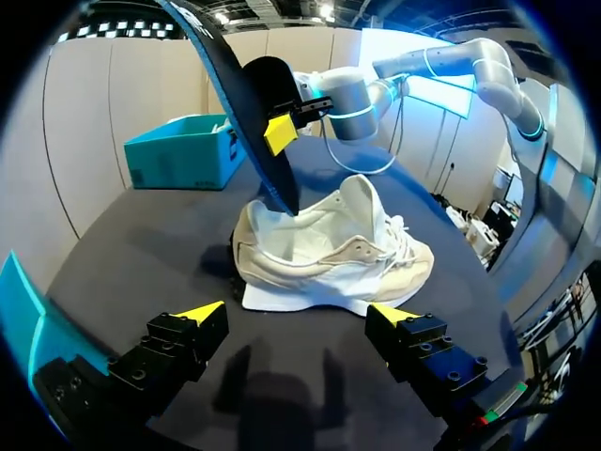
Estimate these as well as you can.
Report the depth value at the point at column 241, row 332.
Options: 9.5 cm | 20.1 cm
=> 20.1 cm
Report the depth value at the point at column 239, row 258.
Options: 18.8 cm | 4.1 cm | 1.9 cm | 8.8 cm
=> 18.8 cm
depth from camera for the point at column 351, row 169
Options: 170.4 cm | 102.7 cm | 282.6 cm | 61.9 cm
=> 61.9 cm
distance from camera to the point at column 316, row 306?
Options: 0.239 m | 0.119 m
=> 0.239 m
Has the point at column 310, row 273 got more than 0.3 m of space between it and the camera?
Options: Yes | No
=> No
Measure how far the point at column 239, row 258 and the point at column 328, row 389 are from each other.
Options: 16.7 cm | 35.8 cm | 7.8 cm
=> 16.7 cm
